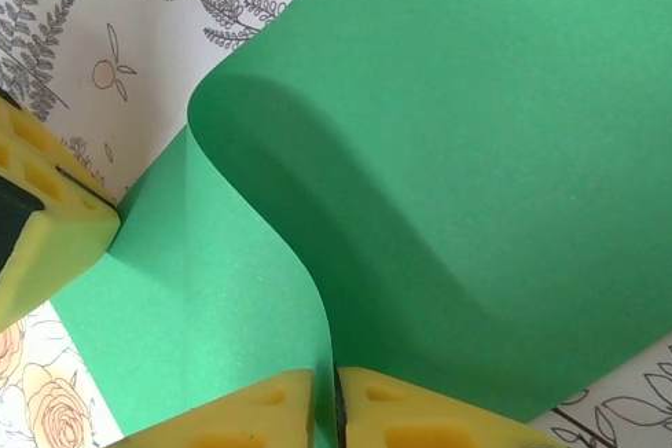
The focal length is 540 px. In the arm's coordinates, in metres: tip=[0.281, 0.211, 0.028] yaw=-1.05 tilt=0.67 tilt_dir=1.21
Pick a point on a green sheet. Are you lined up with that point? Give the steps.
Green sheet: pixel (489, 125)
Where the gripper would land if lowered vertically: (360, 369)
Offset right in the picture ~ 0.027 m
Offset up in the picture ~ 0.047 m
Picture right, in the arm's axes = (cos(yaw), sin(yaw)) = (cos(-1.05), sin(-1.05)) = (0.498, -0.867)
Picture up, in the arm's axes = (-sin(yaw), cos(yaw)) = (0.867, 0.498)
Move = offset right * picture right + offset up * picture up = 0.027 * (0.498, -0.867) + 0.047 * (0.867, 0.498) = (0.054, 0.000) m
Goal = tip + move = (0.281, 0.211) + (0.054, 0.000) = (0.335, 0.211) m
Distance to move = sqrt(0.054**2 + 0.000**2) = 0.054 m
Lined up (within 0.02 m)? 0.054 >= 0.02, so no
